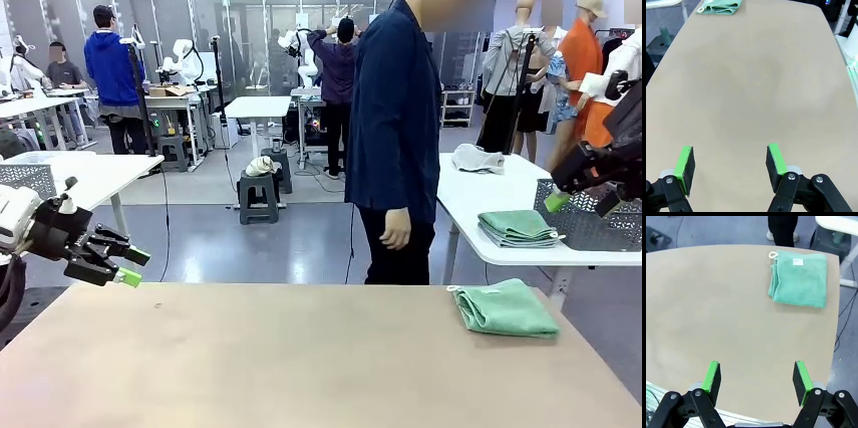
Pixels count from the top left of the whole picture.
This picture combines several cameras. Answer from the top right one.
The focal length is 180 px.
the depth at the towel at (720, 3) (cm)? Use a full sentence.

The towel at (720, 3) has a depth from the camera of 67.2 cm.

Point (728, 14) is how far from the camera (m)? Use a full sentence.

Point (728, 14) is at a depth of 0.671 m.

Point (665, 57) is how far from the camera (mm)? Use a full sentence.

The z-distance from the camera to point (665, 57) is 516 mm.

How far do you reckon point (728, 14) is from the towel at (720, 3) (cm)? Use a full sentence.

The vector from point (728, 14) to the towel at (720, 3) has a length of 7.1 cm.

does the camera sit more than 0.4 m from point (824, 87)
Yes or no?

yes

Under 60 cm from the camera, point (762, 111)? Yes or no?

yes

